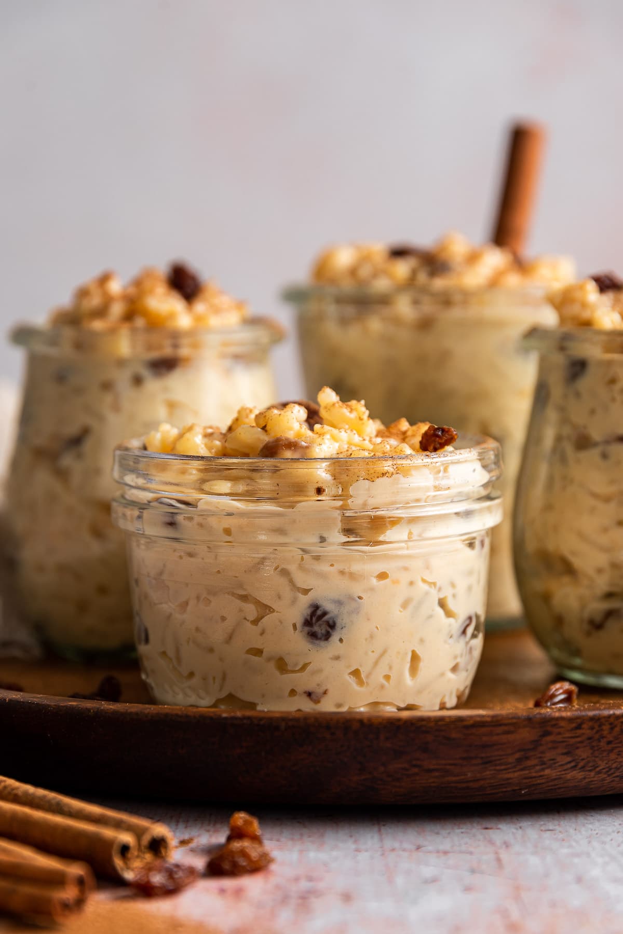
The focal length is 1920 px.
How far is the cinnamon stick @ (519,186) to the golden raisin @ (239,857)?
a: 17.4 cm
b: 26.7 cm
b
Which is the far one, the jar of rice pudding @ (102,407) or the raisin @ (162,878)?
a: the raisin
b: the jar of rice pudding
b
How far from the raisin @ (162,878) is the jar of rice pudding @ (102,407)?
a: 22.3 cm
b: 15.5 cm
b
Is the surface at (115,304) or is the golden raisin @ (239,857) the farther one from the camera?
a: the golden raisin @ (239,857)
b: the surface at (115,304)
b
